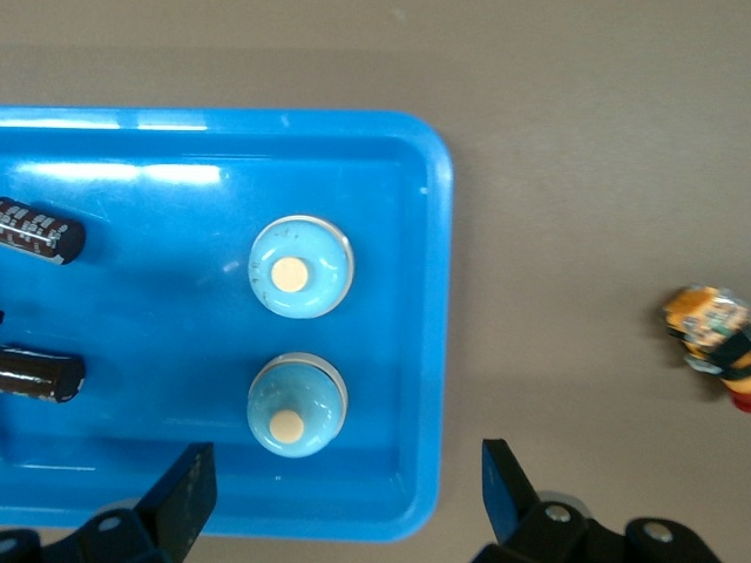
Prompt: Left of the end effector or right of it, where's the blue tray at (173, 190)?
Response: From what I can see, left.

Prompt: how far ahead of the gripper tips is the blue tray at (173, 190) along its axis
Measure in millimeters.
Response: Around 138 millimeters forward.

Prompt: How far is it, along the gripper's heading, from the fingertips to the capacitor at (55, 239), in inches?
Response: Looks like 4.3 inches.

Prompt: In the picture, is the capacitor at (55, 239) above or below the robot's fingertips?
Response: In the picture, the capacitor at (55, 239) is above the robot's fingertips.

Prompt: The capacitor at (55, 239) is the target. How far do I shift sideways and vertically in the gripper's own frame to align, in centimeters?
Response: To center the capacitor at (55, 239) on the tool axis, the gripper moves 17.7 centimeters to the left and 7.3 centimeters up.

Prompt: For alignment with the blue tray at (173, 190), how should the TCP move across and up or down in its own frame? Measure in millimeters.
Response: It's 118 millimeters to the left and 104 millimeters up in the gripper's frame.

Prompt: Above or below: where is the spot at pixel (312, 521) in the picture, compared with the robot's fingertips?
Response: In the picture, the spot at pixel (312, 521) is below the robot's fingertips.

